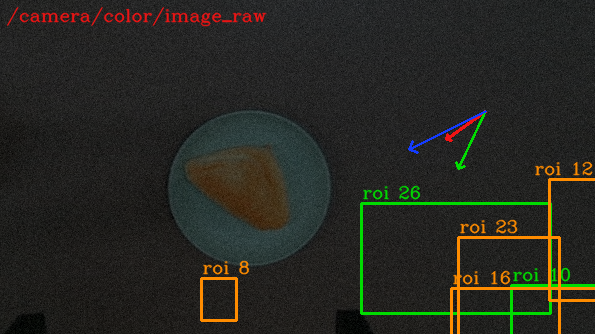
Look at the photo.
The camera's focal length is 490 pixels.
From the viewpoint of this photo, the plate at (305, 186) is 617 millimetres away.
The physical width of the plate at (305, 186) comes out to 202 millimetres.
